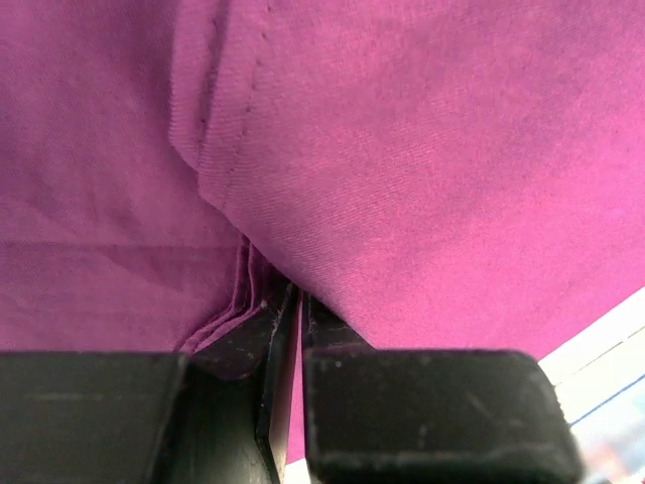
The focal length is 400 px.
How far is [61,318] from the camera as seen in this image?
0.127 meters

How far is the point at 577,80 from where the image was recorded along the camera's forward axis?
10.7 centimetres

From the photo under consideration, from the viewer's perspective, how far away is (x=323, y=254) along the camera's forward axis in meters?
0.113

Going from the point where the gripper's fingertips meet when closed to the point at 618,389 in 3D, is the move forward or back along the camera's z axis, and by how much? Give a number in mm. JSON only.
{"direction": "forward", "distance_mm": 227}

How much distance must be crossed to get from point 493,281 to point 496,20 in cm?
8.7

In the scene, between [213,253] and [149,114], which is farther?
[213,253]

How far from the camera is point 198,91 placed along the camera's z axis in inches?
3.68

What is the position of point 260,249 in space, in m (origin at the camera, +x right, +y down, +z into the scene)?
(-0.016, 0.001, 0.119)

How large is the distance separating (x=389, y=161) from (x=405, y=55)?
0.087 ft

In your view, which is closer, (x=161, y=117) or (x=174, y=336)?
(x=161, y=117)

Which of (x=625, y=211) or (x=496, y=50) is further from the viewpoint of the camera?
(x=625, y=211)

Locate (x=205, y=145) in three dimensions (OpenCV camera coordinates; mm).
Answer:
(-27, -25, 97)

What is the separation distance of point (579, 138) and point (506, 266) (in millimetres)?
48

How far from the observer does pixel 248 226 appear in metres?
0.110

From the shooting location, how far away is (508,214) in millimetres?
129

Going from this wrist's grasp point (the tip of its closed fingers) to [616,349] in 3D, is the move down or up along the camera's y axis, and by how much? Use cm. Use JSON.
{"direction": "down", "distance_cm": 6.7}

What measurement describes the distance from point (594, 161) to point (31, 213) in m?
0.170

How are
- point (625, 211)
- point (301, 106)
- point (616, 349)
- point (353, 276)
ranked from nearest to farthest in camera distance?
point (301, 106) → point (353, 276) → point (625, 211) → point (616, 349)

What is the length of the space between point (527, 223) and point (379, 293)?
0.057 metres

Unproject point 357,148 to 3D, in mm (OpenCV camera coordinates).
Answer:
(11, -25, 104)

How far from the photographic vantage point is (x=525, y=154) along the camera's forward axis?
11.9 centimetres

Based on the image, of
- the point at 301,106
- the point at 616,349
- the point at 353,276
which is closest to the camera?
the point at 301,106

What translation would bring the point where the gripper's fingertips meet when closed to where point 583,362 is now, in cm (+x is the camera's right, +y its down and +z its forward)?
(21.4, 7.4, 15.6)

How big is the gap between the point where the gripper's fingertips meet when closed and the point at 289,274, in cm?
2.9

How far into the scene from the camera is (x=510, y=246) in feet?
0.451

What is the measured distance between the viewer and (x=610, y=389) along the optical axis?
1.204 ft

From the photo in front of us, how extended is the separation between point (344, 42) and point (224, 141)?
0.036m
